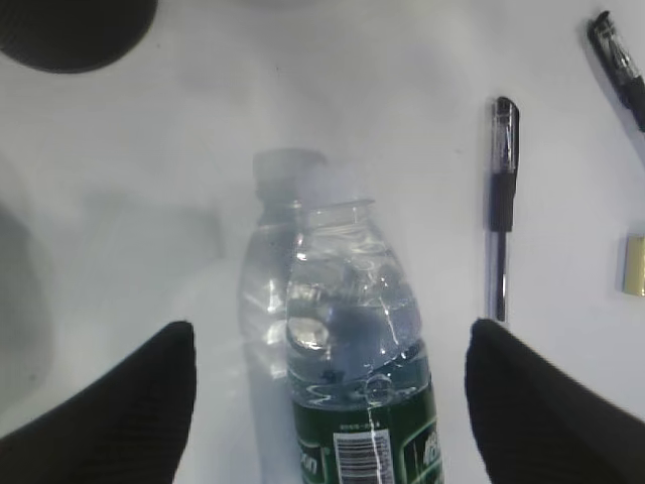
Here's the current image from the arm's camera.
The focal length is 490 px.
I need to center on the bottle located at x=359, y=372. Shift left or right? With the gripper as reference, the bottle located at x=359, y=372 sits to the right.
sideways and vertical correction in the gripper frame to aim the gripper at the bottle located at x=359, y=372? In gripper coordinates, pointing the fingers straight at the bottle located at x=359, y=372 calls for a shift of 1.1 centimetres to the right and 4.9 centimetres down.
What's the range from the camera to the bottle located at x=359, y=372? The bottle located at x=359, y=372 lies at roughly 19.2 centimetres from the camera.
